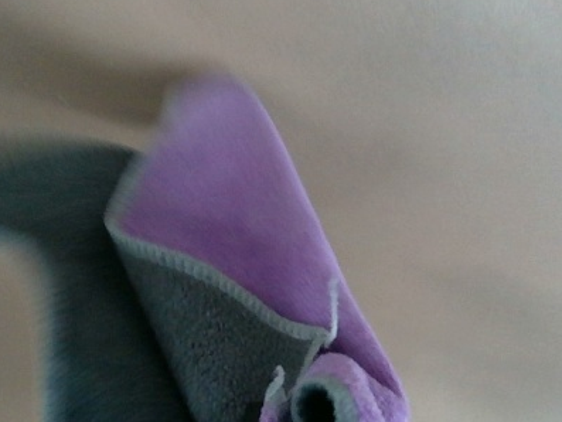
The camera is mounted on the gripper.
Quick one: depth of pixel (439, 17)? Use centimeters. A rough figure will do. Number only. 31
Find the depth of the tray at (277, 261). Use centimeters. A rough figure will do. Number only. Not in frame
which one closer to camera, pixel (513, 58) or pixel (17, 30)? pixel (17, 30)
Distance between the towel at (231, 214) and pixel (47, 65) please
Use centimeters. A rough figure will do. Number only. 12
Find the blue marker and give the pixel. Blue marker not found
